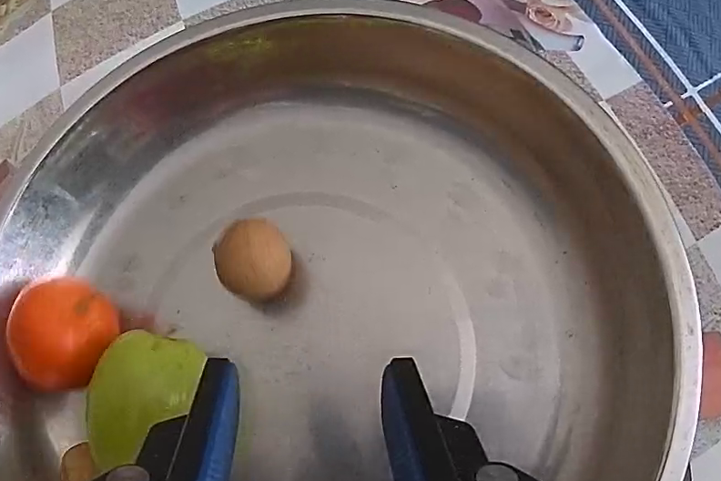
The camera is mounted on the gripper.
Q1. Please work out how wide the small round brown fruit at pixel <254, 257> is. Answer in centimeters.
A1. 2.5

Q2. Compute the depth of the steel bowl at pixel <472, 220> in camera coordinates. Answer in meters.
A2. 0.177

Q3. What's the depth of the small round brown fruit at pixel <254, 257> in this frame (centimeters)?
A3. 17.7

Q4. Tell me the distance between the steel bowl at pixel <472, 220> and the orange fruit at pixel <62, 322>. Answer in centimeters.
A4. 13.7

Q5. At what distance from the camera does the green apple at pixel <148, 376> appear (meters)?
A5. 0.148

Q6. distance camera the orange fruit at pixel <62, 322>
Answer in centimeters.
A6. 16.5

